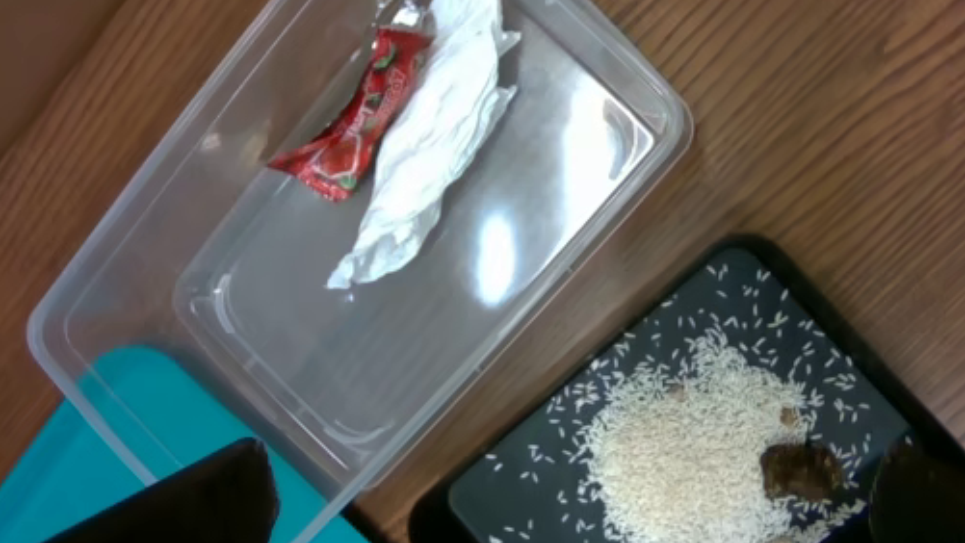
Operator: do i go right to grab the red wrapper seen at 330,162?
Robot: No.
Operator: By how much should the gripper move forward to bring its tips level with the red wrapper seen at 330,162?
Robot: 11.3 in.
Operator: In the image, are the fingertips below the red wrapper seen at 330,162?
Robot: Yes.
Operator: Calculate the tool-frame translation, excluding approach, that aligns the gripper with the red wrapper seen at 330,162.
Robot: Left: 5.7 in, then down: 1.5 in.
